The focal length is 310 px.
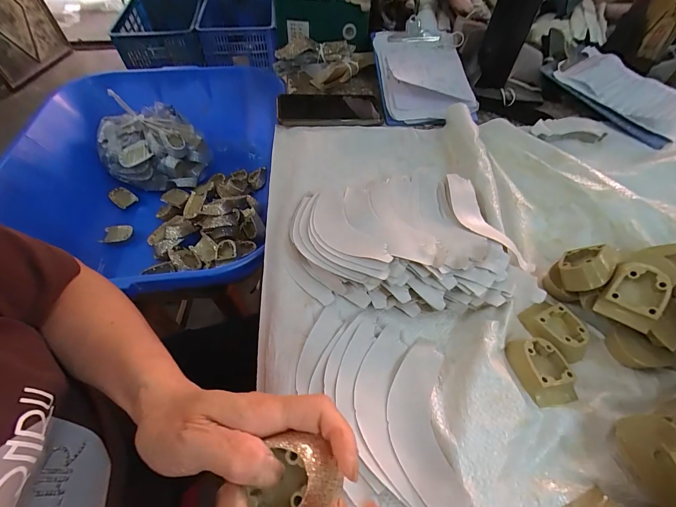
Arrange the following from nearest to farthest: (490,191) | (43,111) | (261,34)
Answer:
(490,191)
(43,111)
(261,34)

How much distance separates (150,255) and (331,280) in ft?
1.574

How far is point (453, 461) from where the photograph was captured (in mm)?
220

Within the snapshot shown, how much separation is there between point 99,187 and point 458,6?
0.858 meters

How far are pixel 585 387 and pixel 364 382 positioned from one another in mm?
187

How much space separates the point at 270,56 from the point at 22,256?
65.16 inches

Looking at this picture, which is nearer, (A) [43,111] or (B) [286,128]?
(B) [286,128]

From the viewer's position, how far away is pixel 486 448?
0.224m

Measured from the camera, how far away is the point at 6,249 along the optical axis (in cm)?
21.9

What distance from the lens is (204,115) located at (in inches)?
31.59

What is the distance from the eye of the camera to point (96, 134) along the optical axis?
0.690 meters

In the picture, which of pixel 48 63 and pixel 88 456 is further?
pixel 48 63

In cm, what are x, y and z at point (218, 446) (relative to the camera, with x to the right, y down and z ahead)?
(-6.0, 9.7, 15.7)

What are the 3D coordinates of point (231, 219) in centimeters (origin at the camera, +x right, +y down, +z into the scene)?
(-20.3, -6.5, 59.4)

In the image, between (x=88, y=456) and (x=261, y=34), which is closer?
(x=88, y=456)

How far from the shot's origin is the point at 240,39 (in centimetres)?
165.3

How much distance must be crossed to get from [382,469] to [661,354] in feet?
0.871

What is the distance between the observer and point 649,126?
19.48 inches

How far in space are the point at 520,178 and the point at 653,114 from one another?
307mm

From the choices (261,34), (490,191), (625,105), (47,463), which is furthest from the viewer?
(261,34)

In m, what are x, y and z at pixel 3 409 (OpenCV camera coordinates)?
(-0.189, 0.088, 0.176)

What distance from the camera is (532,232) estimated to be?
14.04 inches

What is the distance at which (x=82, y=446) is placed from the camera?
8.96 inches
